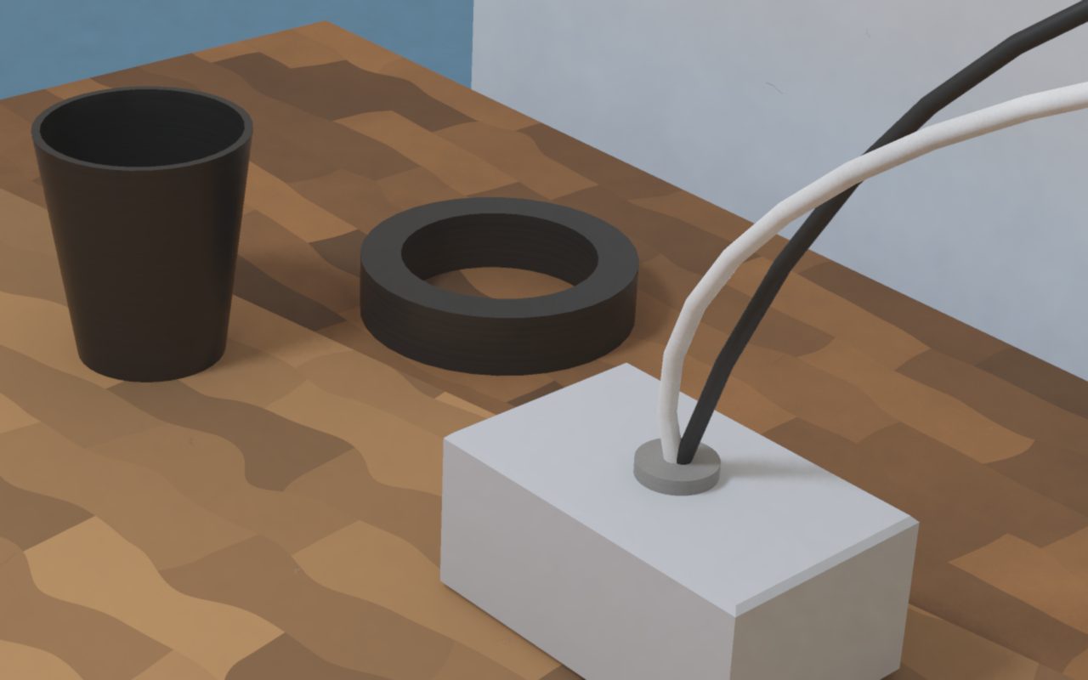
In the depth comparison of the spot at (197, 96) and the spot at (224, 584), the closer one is the spot at (224, 584).
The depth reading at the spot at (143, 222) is 80.3 centimetres.
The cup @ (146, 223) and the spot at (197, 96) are 7.1 centimetres apart.
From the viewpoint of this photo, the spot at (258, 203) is 98.7 centimetres away.
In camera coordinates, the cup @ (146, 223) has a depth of 80.3 centimetres.
